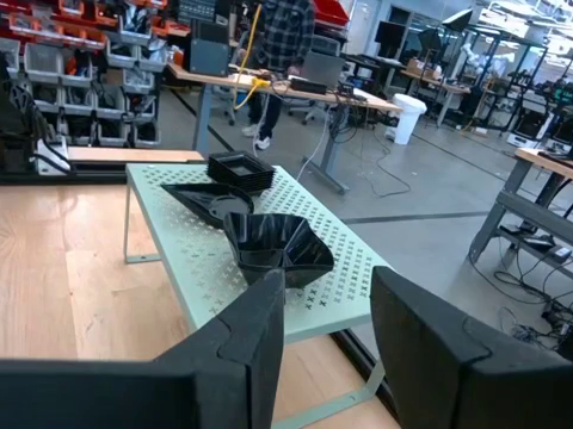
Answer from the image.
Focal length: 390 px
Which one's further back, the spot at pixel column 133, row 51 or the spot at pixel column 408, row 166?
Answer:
spot at pixel column 408, row 166
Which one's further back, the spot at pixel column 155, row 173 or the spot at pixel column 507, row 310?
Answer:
spot at pixel column 507, row 310
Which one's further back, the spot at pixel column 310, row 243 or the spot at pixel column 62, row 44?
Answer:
spot at pixel column 62, row 44
